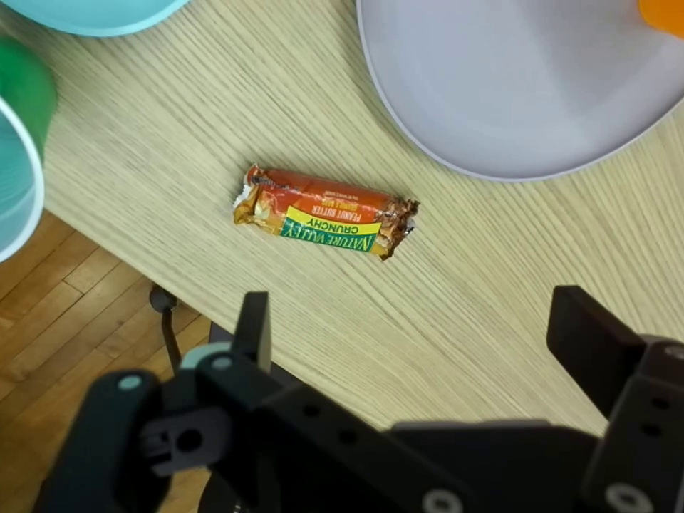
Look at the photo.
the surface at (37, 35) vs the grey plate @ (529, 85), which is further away The grey plate @ (529, 85).
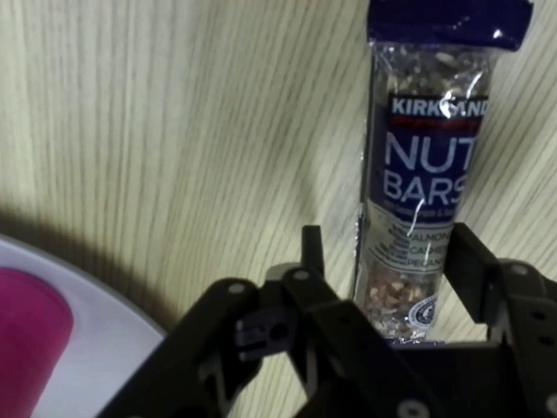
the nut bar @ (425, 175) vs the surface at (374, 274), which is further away The surface at (374, 274).
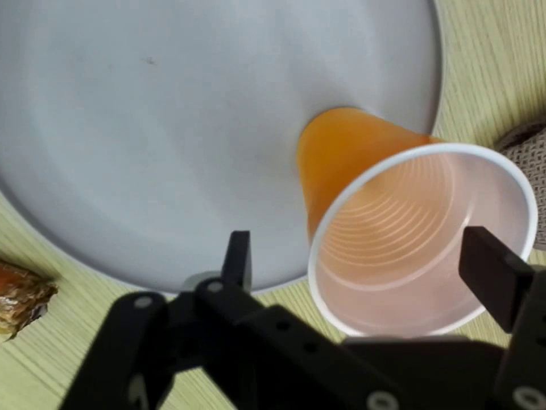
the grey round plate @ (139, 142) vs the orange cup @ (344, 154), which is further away The grey round plate.
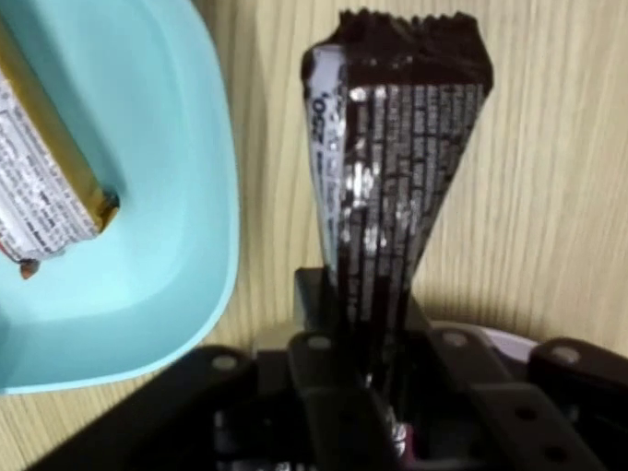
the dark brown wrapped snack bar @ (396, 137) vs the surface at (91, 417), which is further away The surface at (91, 417).
